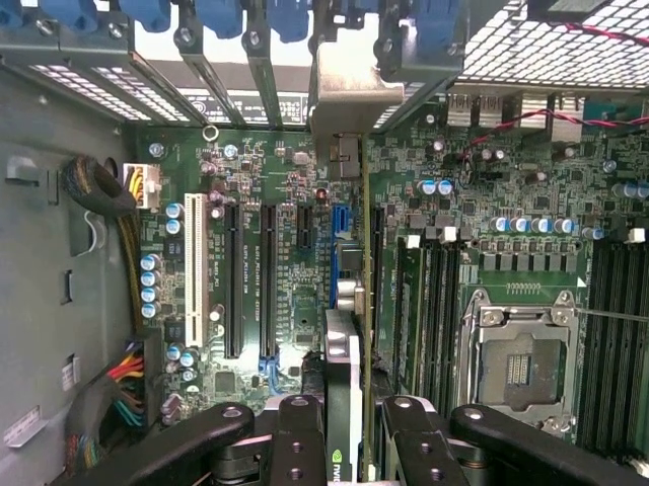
Which is nearest the camera out of the CPU socket at pixel <522, 370> and the gpu at pixel <343, 370>? Answer in a sentence.

In this photo, of the CPU socket at pixel <522, 370> and the gpu at pixel <343, 370>, the one closer to the camera is the gpu.

What distance separates the motherboard at pixel <293, 254> from the camera? Answer in a sentence.

The image puts the motherboard at pixel <293, 254> at a depth of 235mm.

Which sits closer to the camera, the spot at <60, 120> or the spot at <144, 183>, in this frame? Answer in a sentence.

Weighing the spot at <60, 120> against the spot at <144, 183> for camera distance, the nearer is the spot at <60, 120>.

Say which is more distant from the camera: the spot at <588, 355> or the spot at <350, 427>. Answer in a sentence.

Of the spot at <588, 355> and the spot at <350, 427>, the one sitting further away is the spot at <588, 355>.

Checking: how far is the CPU socket at pixel <522, 370> from the gpu at pixel <343, 370>? Answer in a sentence.

distance from the CPU socket at pixel <522, 370> to the gpu at pixel <343, 370> is roughly 174mm

Estimate the distance between the camera and the spot at <38, 438>. Answer in a sentence.

The spot at <38, 438> appears at a camera distance of 154mm.

Work out how far the spot at <126, 238> is from the camera's viewpoint. Answer in a sentence.

In camera coordinates, the spot at <126, 238> has a depth of 219mm.

